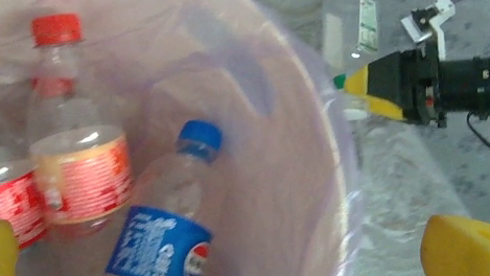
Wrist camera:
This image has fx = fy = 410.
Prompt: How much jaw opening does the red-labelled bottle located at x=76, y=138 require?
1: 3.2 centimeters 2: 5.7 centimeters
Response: 2

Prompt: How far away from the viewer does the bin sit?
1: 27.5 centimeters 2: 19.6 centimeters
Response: 1

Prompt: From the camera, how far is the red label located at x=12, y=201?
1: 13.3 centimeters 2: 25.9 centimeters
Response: 2

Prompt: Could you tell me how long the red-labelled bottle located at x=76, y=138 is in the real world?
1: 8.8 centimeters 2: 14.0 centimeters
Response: 2

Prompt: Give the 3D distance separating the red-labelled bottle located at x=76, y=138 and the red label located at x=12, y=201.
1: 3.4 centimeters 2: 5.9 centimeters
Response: 2

